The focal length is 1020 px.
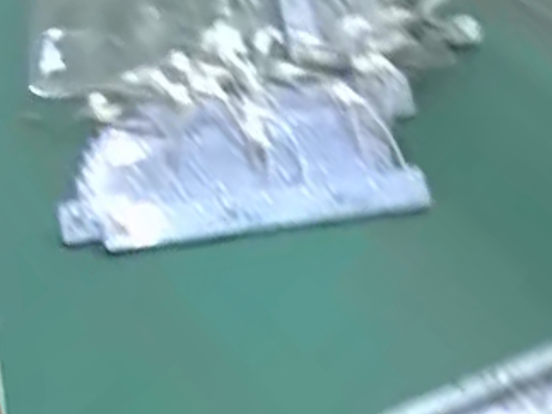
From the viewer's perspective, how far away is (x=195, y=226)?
604 millimetres

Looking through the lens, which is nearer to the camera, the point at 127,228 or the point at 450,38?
the point at 127,228

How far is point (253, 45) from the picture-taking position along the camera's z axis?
0.725 meters

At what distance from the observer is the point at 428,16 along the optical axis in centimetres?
80.1

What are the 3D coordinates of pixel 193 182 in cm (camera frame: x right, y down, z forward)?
(-5.0, -1.5, 62.7)

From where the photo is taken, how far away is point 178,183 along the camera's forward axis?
625 mm

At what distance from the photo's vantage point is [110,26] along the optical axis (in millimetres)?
862

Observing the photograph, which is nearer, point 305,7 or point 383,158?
point 383,158

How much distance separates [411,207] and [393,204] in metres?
0.015

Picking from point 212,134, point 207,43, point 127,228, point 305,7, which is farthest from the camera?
point 305,7

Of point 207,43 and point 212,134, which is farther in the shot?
point 207,43

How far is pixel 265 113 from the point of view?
665 mm

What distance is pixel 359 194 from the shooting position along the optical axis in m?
0.615

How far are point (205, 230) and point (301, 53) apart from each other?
0.587 feet

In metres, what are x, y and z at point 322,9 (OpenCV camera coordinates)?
(0.038, -0.163, 0.840)

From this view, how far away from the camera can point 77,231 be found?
592mm

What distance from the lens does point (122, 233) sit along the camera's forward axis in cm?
59.0

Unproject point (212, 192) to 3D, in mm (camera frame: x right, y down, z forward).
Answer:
(-38, -9, 619)

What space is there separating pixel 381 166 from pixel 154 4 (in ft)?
1.127

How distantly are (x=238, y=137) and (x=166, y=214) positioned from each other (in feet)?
0.239

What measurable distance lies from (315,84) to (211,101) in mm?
77

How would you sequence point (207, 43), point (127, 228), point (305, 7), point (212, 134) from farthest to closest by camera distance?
point (305, 7), point (207, 43), point (212, 134), point (127, 228)

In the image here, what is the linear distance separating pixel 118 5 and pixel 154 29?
57mm
